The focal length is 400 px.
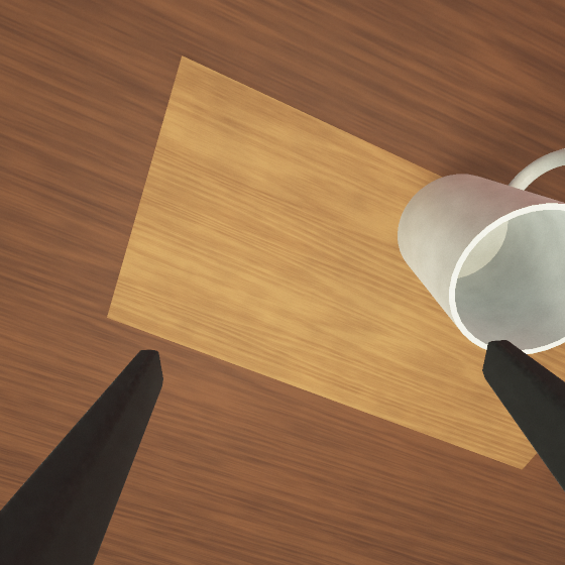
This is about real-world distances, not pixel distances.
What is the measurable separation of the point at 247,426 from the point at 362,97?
30.0cm

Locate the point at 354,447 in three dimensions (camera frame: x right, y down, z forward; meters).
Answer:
(0.071, 0.161, 0.389)

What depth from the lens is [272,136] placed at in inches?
11.04

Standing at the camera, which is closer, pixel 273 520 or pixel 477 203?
pixel 477 203

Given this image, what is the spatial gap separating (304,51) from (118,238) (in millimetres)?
192

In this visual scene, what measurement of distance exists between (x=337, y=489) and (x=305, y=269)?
246 millimetres

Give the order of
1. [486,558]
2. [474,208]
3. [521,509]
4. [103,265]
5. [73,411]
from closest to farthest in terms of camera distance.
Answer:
1. [474,208]
2. [103,265]
3. [73,411]
4. [521,509]
5. [486,558]

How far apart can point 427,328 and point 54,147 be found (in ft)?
1.054

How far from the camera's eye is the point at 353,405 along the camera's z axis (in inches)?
14.46

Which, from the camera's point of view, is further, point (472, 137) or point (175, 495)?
point (175, 495)

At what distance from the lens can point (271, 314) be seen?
334 mm

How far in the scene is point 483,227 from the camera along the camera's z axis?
0.194 metres

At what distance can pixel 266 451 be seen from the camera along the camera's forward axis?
0.393 meters

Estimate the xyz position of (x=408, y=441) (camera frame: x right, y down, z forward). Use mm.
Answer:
(121, 154, 385)

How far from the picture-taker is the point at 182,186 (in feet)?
0.968

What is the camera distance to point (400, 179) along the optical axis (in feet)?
0.950

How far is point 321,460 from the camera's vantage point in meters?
0.396
